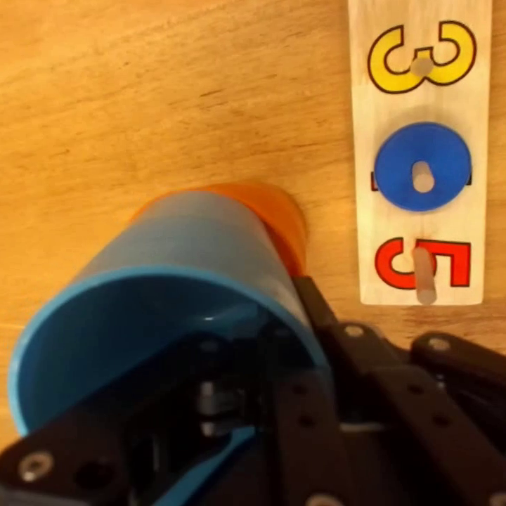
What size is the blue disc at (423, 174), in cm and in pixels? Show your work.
Physical size ≈ 3.8 cm
Opposite edges: (423, 122), (423, 211)
Size in pixels = 211 − 122 = 89 px
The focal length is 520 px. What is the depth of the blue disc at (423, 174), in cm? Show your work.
Depth = focal length × physical size ÷ size in pixels = 520 × 3.8 ÷ 89 = 22.2 cm
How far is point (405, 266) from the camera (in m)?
0.25
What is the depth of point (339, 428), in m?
0.09
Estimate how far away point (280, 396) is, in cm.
9.4
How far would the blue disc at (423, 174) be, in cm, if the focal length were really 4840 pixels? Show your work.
Depth = focal length × physical size ÷ size in pixels = 4840 × 3.8 ÷ 89 = 206.7 cm
